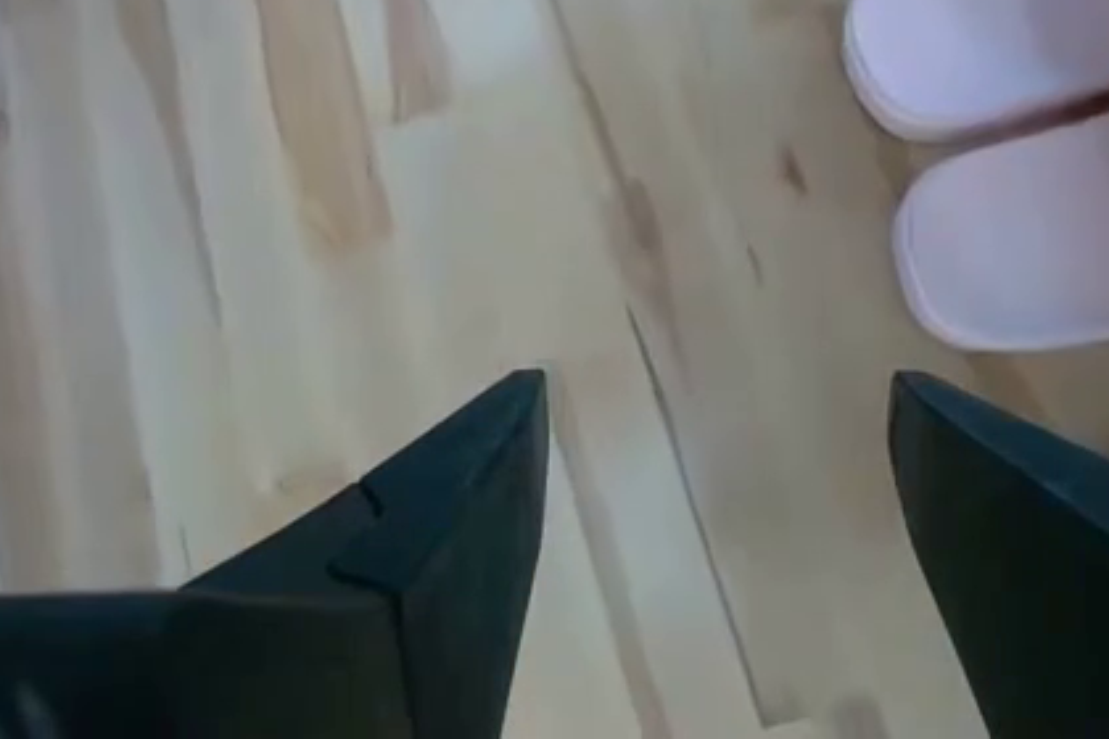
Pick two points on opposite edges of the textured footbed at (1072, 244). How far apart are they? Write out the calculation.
Physical size ≈ 8.2 cm
Edge pixels: (1040, 132), (1099, 340)
Size in pixels = sqrt((1099 - 1040)^2 + (340 - 132)^2) = 216 px
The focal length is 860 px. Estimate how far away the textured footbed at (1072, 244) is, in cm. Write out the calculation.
Distance = focal length * physical size / size in pixels = 860 * 8.2 / 216 = 32.6 cm
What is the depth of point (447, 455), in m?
0.081
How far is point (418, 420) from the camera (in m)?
0.364
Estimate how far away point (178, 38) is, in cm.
42.3
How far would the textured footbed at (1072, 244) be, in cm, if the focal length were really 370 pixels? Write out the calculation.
Distance = focal length * physical size / size in pixels = 370 * 8.2 / 216 = 14.0 cm
